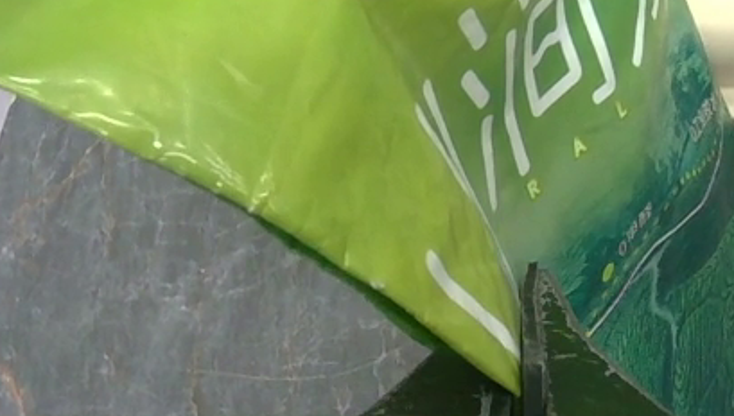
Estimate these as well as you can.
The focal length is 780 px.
Q1. Tell me if the point at (722, 336) is beyond 20 inches from the camera. (yes/no)
A1. no

Q2. Does the camera see the point at (356, 210) from a shorter distance than the point at (553, 255)? (yes/no)
A2. yes

Q3. In this image, which is closer: the point at (487, 110) or the point at (314, 115)? Reply in plain English.
A3. The point at (314, 115), it seems.

Q4. how far apart the point at (45, 2) and the point at (553, 255)
Reply in plain English.
A4. Around 3.7 inches, point to point.

Q5. Depth check: is the point at (45, 2) in front of the point at (657, 355) from the camera's point of view? (yes/no)
A5. yes

Q6. In the actual world, the point at (722, 336) is how far from the point at (314, 115)? Reply in plain English.
A6. My estimate is 6.6 inches.

Q7. need distance the point at (657, 355) to the point at (487, 110)
Reply in plain English.
A7. Somewhere around 3.7 inches.

